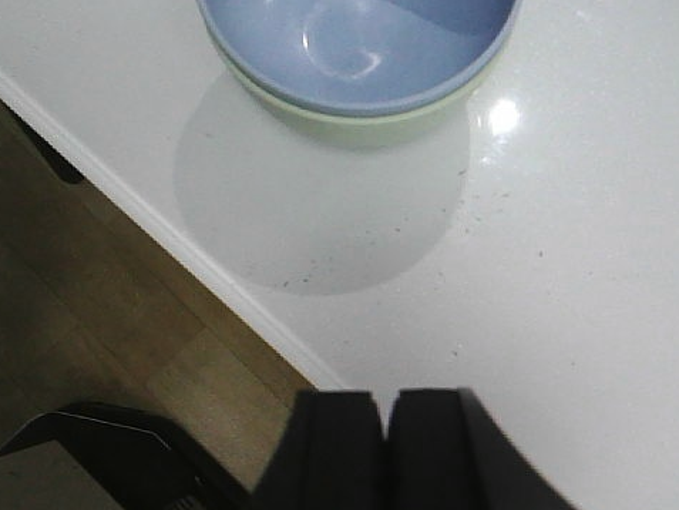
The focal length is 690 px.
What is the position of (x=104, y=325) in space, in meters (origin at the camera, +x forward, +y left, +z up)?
(1.161, 0.379, -0.114)

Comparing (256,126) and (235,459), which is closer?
(256,126)

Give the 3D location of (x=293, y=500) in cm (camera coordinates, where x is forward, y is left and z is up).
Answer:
(8.3, 0.5, -2.9)

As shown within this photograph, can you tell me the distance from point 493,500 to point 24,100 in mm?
338

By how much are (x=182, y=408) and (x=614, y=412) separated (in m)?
0.908

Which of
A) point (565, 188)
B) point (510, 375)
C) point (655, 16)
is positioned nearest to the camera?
point (510, 375)

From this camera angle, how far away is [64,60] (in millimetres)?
361

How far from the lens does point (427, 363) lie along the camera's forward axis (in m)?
0.293

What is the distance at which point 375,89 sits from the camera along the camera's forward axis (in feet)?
1.085

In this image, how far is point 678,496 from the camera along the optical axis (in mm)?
268

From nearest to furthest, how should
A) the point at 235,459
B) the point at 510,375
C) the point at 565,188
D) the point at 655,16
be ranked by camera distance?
the point at 510,375 → the point at 565,188 → the point at 655,16 → the point at 235,459

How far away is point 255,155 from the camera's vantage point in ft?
1.098

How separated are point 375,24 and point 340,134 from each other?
0.268 feet

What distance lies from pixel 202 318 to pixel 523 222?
0.893 metres

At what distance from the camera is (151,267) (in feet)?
3.893

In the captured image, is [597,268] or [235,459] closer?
[597,268]

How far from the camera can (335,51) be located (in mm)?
338

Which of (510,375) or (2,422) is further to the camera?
(2,422)

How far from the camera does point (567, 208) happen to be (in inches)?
12.30

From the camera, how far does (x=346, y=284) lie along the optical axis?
30.8 centimetres

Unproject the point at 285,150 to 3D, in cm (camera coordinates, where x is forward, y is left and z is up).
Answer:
(33.5, 2.6, 5.0)

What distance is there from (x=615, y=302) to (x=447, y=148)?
0.104 metres

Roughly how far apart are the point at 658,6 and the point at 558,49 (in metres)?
0.058
